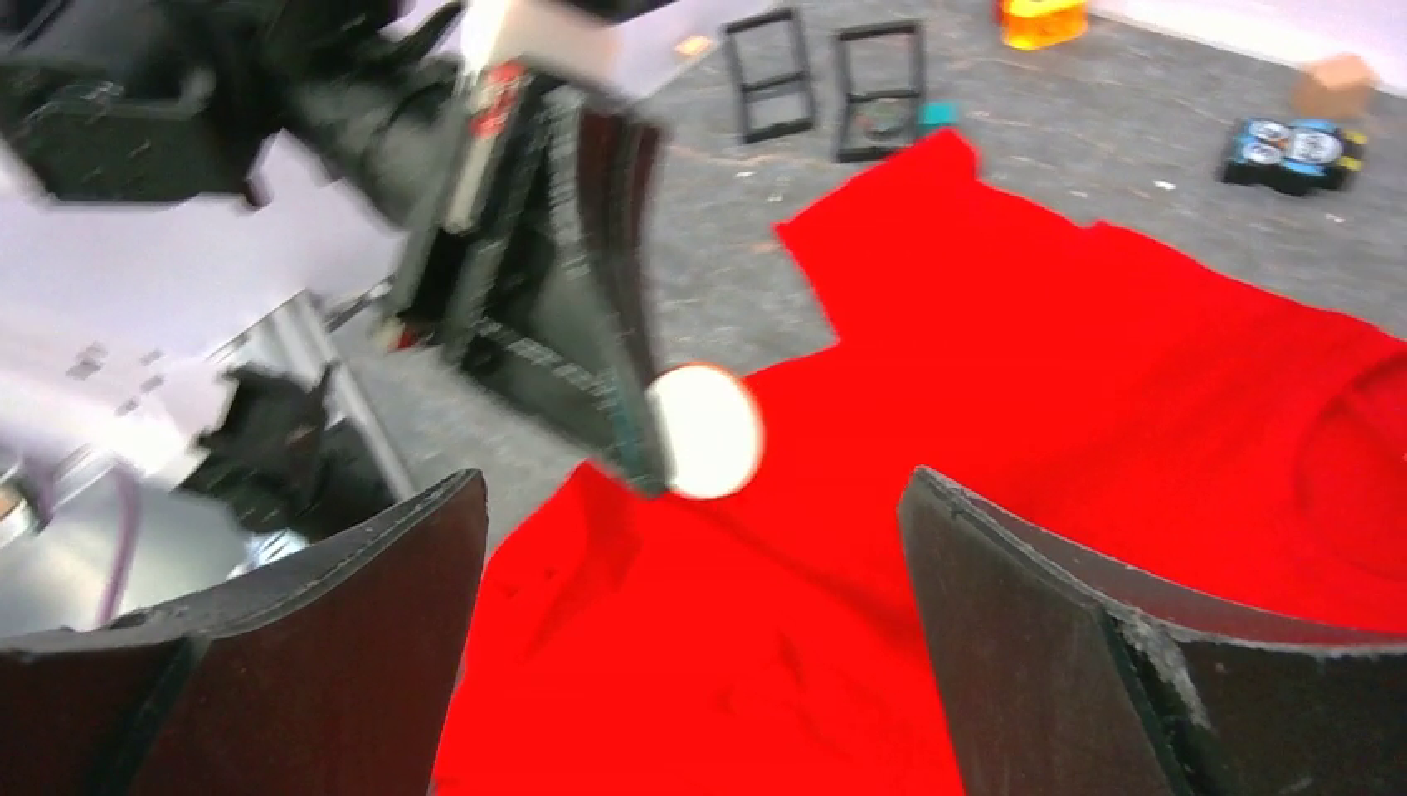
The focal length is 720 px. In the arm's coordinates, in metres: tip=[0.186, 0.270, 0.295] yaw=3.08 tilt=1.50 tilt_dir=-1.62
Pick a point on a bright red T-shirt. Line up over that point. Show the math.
Bright red T-shirt: at (1160, 407)
Spot straight below the gripper: (847, 731)
Gap right in the picture ≈ 0.201 m
Gap up in the picture ≈ 0.162 m
Picture right, in the arm's axes = (cos(yaw), sin(yaw)) = (cos(3.08), sin(3.08)) = (-0.998, 0.062)
Picture up, in the arm's axes = (-sin(yaw), cos(yaw)) = (-0.062, -0.998)
Move = gap right × picture right + gap up × picture up = 0.201 × (-0.998, 0.062) + 0.162 × (-0.062, -0.998) = (-0.211, -0.149) m
Target = tip + move = (0.186, 0.270) + (-0.211, -0.149) = (-0.025, 0.121) m
Length of the move = √((-0.211)² + (-0.149)²) = 0.258 m
Already lined up (within 0.02 m)? 0.258 ≥ 0.02, so no
